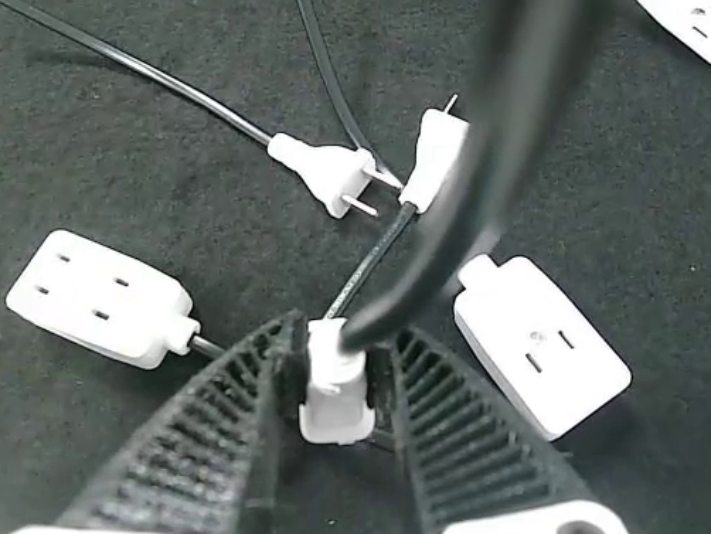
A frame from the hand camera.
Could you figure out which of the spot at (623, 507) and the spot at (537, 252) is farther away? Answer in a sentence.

That's the spot at (537, 252).

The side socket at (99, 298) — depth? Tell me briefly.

Estimated at 20.0 cm.

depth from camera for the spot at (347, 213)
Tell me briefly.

22.4 cm.

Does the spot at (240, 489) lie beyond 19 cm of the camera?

No

